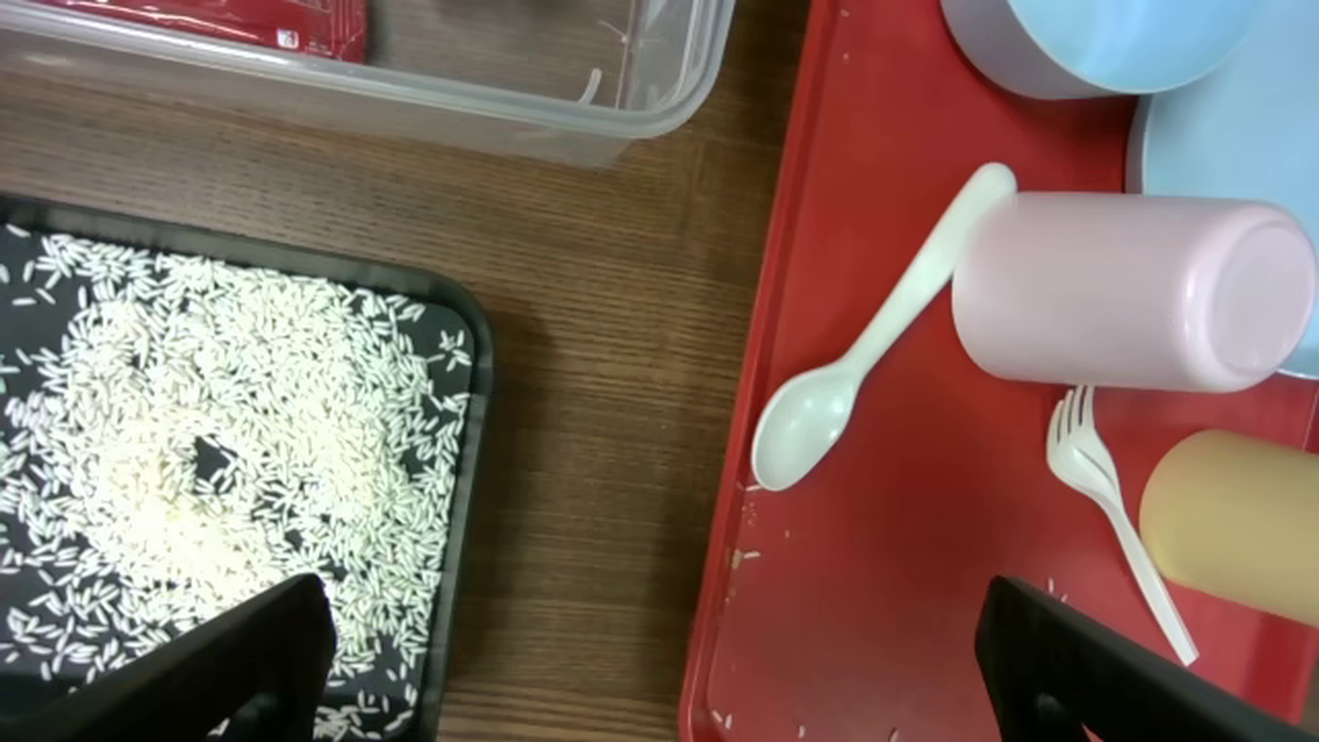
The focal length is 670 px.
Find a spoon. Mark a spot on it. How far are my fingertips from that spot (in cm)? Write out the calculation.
Where the fingertips would meet: pixel (653, 610), depth: about 9.5 cm
Spoon: pixel (808, 411), depth: about 26.2 cm
Ahead = object depth - fingertip depth = 26.2 - 9.5 = 16.7 cm
Right of the fingertips: about 5.9 cm
Down from the fingertips: about -1.9 cm
Total distance = sqrt(ahead^2 + right^2 + down^2) = sqrt(16.7^2 + 5.9^2 + (-1.9)^2) = 17.8 cm
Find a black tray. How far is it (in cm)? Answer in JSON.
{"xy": [34, 215], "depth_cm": 21.1}
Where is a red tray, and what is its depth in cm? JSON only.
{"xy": [831, 658], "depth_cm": 28.1}
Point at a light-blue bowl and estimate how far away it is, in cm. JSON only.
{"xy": [1225, 132], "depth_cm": 28.6}
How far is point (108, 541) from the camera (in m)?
0.226
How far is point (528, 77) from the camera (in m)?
0.239
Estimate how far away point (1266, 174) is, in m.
0.292
